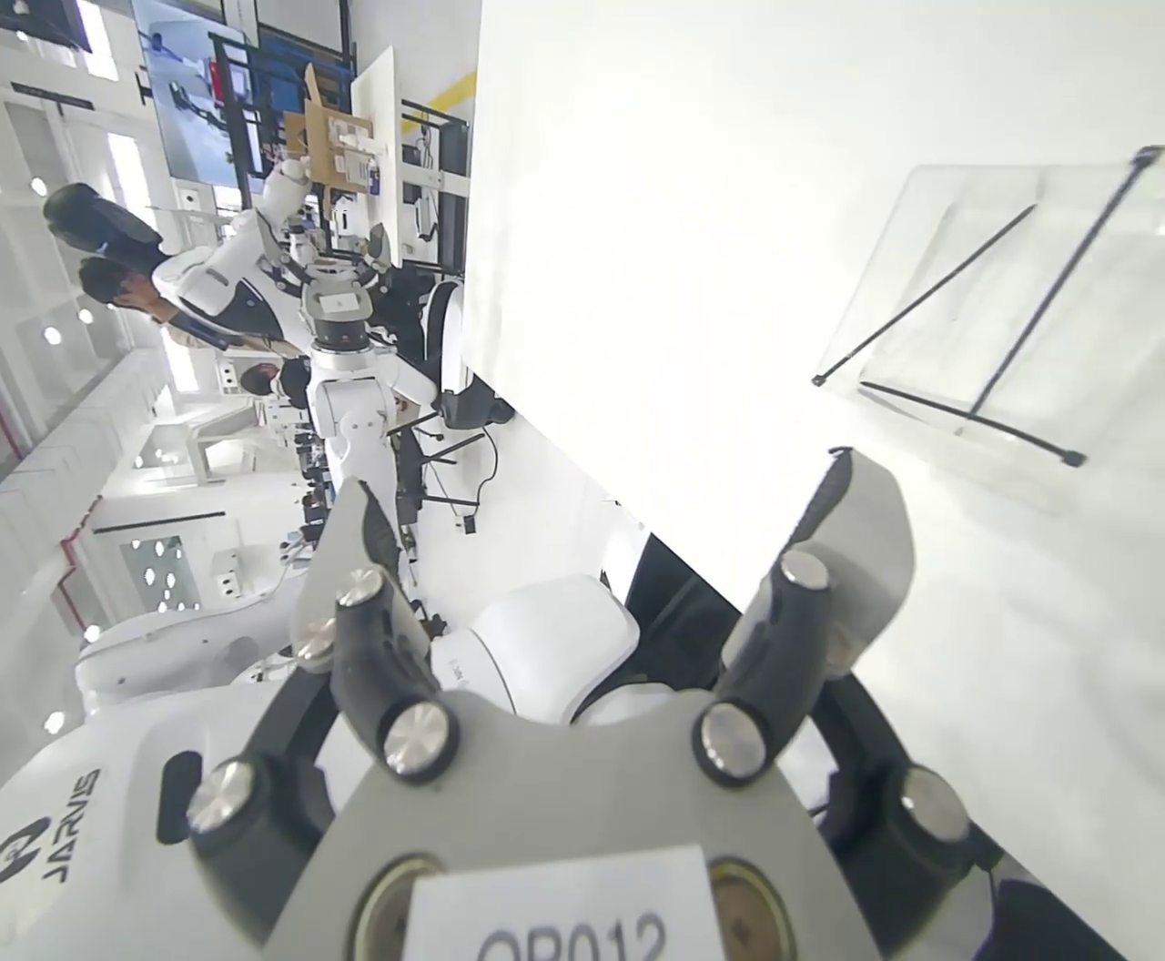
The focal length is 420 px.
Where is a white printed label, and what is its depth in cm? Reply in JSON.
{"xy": [644, 905], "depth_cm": 4.3}
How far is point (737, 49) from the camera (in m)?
0.26
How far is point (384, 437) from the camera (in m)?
0.57
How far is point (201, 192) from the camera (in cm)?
362.7
